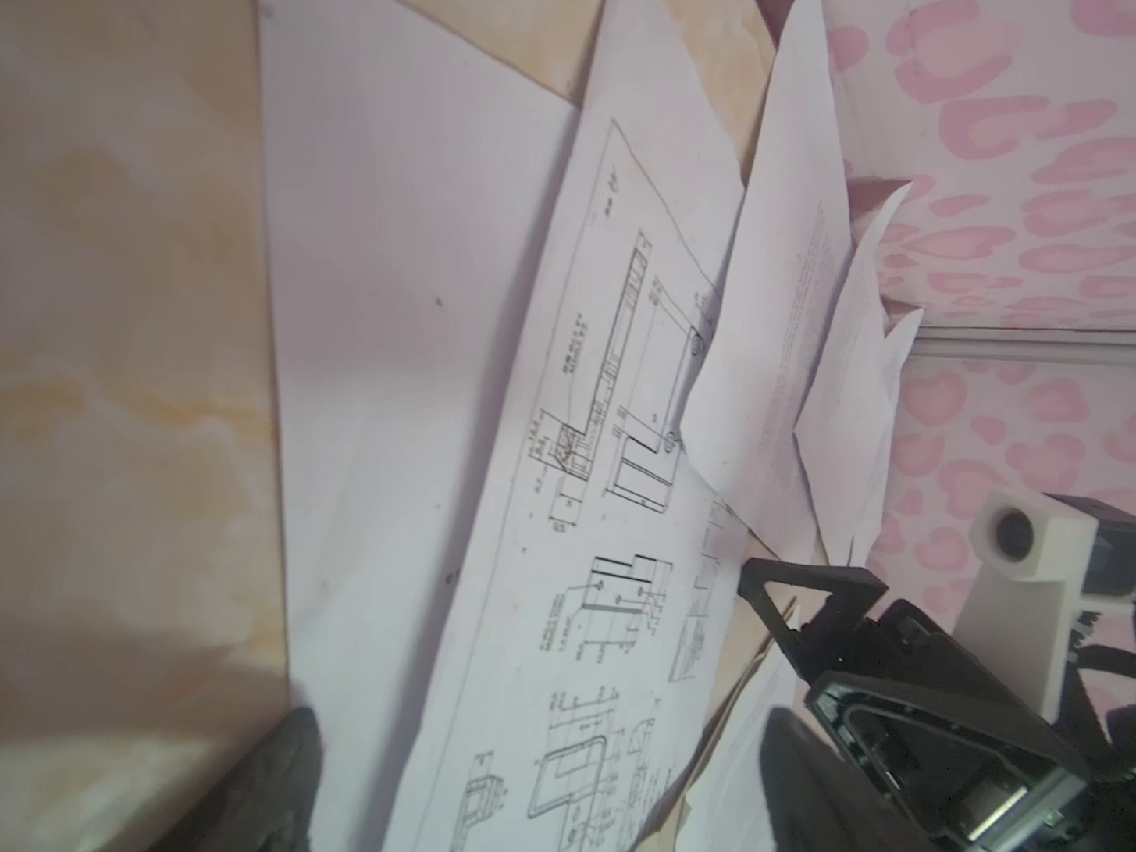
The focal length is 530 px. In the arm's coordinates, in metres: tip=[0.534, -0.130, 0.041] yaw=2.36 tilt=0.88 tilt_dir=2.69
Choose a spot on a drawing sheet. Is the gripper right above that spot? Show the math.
Drawing sheet: pixel (416, 144)
Spot straight below the gripper: (417, 663)
Error right in the image: about 0.006 m
Error up in the image: about 0.099 m
Image right, in the arm's axes = (cos(yaw), sin(yaw)) = (cos(2.36), sin(2.36)) = (-0.710, 0.704)
Image up, in the arm's axes = (-sin(yaw), cos(yaw)) = (-0.704, -0.710)
Move = error right * image right + error up * image up = 0.006 * (-0.710, 0.704) + 0.099 * (-0.704, -0.710) = (-0.074, -0.066) m
New position = tip + move = (0.534, -0.130) + (-0.074, -0.066) = (0.460, -0.196) m
Length of the move = sqrt((-0.074)^2 + (-0.066)^2) = 0.099 m
Lined up (within 0.02 m)? 0.099 >= 0.02, so no
